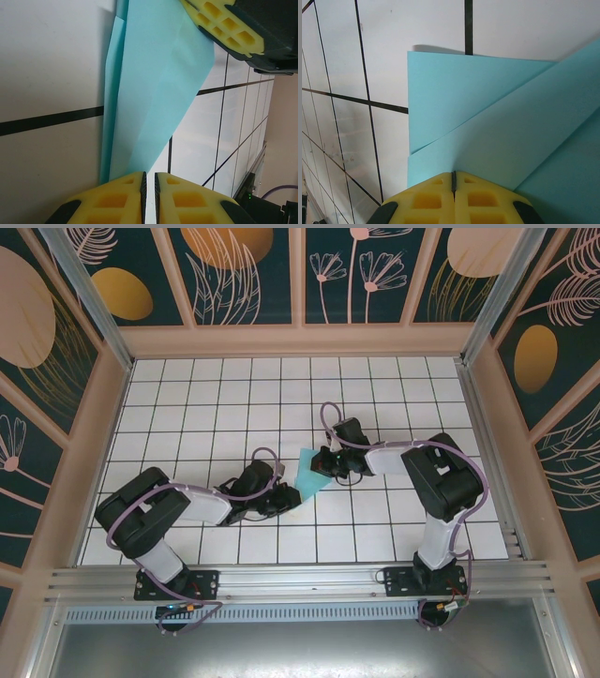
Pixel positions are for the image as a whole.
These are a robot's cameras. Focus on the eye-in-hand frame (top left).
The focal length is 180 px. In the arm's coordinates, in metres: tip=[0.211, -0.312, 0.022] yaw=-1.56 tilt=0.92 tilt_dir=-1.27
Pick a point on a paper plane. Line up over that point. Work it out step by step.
Paper plane: at (153, 93)
Spot straight below the gripper: (133, 172)
Gap right in the image ≈ 0.015 m
Gap up in the image ≈ 0.042 m
Image right, in the arm's axes = (cos(yaw), sin(yaw)) = (cos(-1.56), sin(-1.56)) = (0.011, -1.000)
Image up, in the arm's axes = (-sin(yaw), cos(yaw)) = (1.000, 0.011)
Move = gap right × image right + gap up × image up = 0.015 × (0.011, -1.000) + 0.042 × (1.000, 0.011) = (0.042, -0.015) m
New position = tip + move = (0.211, -0.312) + (0.042, -0.015) = (0.253, -0.327) m
Distance to move = √(0.042² + (-0.015)²) = 0.045 m
Lined up already (within 0.02 m)? 0.045 ≥ 0.02, so no
